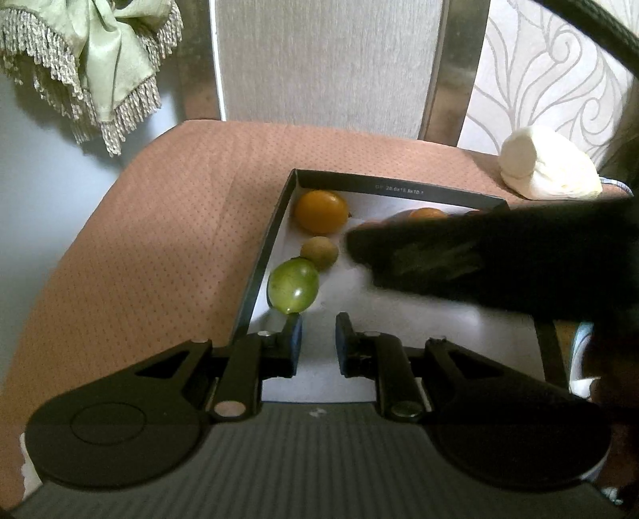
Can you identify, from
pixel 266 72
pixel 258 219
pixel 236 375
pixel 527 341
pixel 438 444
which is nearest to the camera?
pixel 438 444

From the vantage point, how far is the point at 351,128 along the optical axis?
38.6 centimetres

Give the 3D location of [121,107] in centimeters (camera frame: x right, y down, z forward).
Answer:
(-23.2, -16.8, 26.5)

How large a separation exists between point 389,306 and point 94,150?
0.51 metres

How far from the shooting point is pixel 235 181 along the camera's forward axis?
10.68 inches

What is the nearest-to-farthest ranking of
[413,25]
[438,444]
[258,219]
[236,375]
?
[438,444] → [236,375] → [258,219] → [413,25]

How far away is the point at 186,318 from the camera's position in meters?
0.17

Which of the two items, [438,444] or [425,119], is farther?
[425,119]

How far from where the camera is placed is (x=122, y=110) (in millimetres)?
269

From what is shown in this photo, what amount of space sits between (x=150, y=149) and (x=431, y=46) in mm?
374

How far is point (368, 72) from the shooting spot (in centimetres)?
32.4

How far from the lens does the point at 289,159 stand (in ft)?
0.98

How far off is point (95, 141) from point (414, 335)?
21.19 inches

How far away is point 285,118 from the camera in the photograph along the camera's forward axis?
37.9cm

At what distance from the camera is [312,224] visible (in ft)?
0.69

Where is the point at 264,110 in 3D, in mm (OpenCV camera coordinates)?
(-74, -191, 370)

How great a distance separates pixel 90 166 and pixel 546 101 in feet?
2.59

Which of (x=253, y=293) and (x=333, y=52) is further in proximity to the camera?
(x=333, y=52)

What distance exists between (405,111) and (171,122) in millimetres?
366

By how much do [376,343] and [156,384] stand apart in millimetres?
71

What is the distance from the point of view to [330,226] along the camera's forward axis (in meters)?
0.21

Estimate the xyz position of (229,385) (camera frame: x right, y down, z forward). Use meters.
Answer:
(-0.024, 0.035, 0.071)
